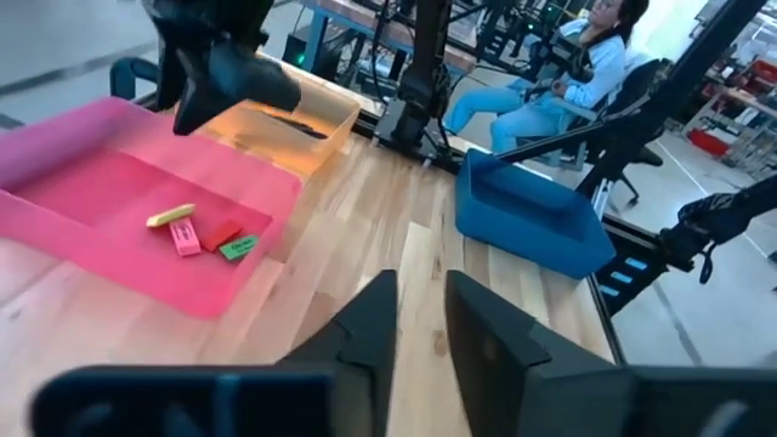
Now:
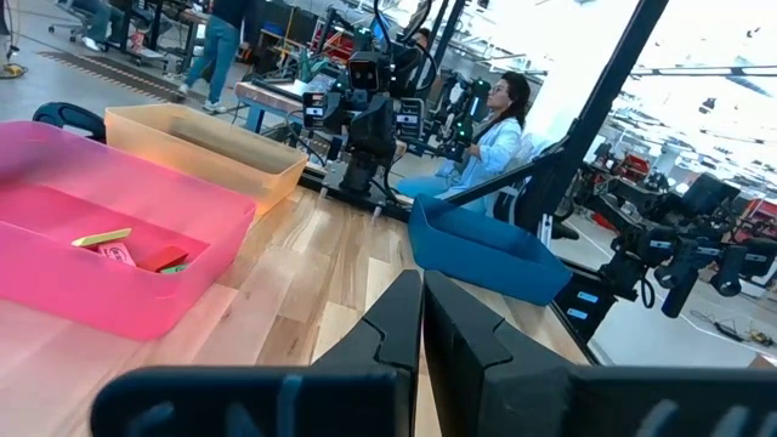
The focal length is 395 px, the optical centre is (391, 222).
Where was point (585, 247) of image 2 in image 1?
[670, 172]
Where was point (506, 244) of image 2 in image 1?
[557, 206]
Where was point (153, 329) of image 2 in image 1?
[213, 311]
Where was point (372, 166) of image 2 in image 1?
[424, 117]
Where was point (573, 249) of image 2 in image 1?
[656, 174]
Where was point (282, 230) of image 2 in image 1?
[329, 191]
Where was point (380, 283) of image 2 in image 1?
[416, 253]
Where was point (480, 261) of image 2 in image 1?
[519, 234]
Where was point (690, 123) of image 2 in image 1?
out of view
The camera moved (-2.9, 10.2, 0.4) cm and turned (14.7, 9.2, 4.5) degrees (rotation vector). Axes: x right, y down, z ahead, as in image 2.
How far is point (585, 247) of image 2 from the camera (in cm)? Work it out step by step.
Match in image 1: (670, 172)
Lens distortion: small
With the camera's turn undone = (670, 172) rotated by (-14.7, -9.2, -4.5) degrees = (582, 256)
Disparity in y = 256 - 247 = 9 px, too small to triangulate
Depth by eye ≈ 394.4 cm
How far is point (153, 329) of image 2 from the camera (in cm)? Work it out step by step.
Match in image 1: (213, 311)
Lens distortion: small
With the camera's turn undone = (213, 311) rotated by (-14.7, -9.2, -4.5) degrees = (118, 463)
Disparity in y = 463 - 329 = 134 px
Pixels from centre = 463 - 222 = 241 px
Depth = (focal length · move down - pixels from centre · move ahead) / disparity = (395 · 10.2 - 241 · 0.4) / 134 = (4029 - 96.4) / 134 = 3932.6 / 134 = 29.3 cm
